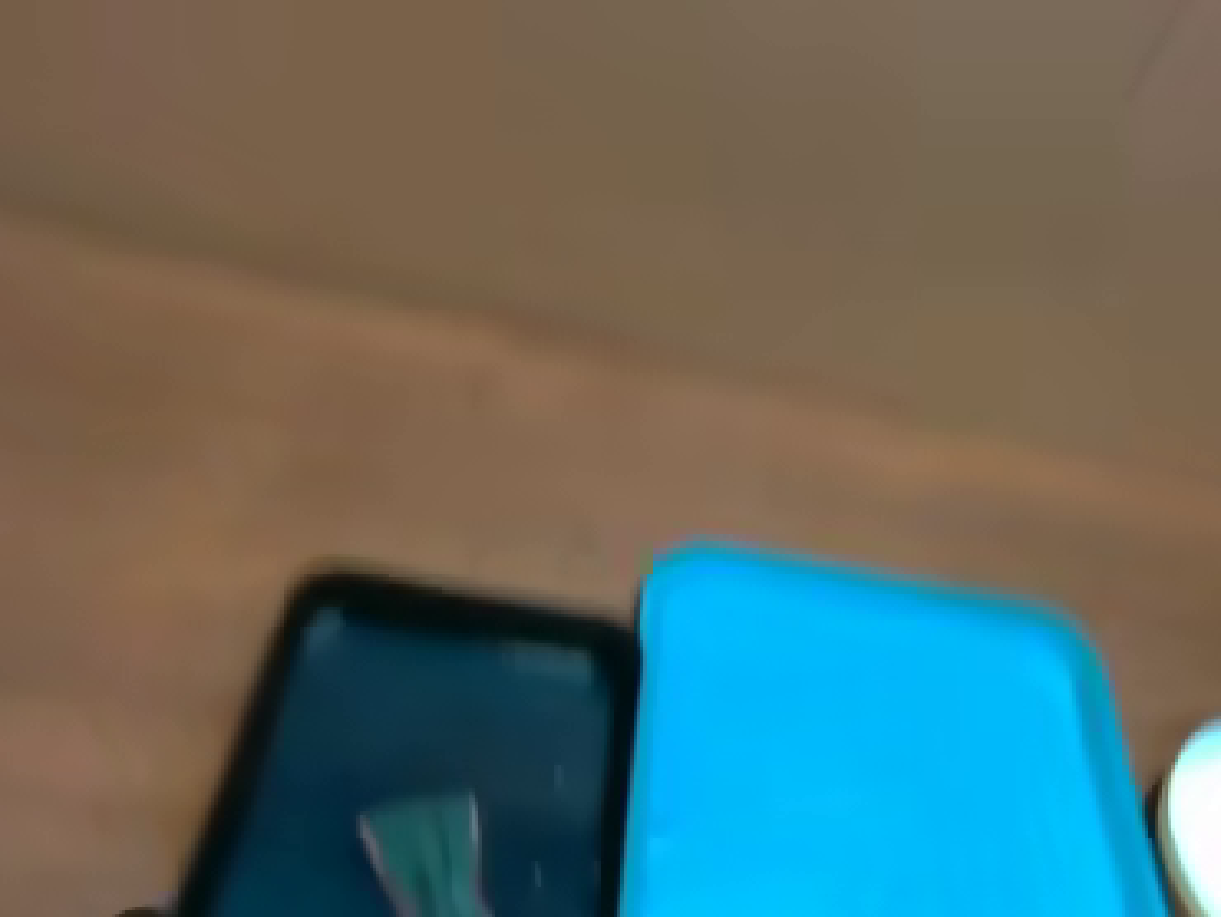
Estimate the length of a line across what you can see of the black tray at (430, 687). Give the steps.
Actual span ≈ 18.7 cm
Edge pixels: (207, 834), (614, 873)
Span in pixels = √((614 - 207)² + (873 - 834)²) = 409 px
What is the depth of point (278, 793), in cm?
51.0
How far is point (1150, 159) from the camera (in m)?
0.683
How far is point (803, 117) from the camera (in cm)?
66.9
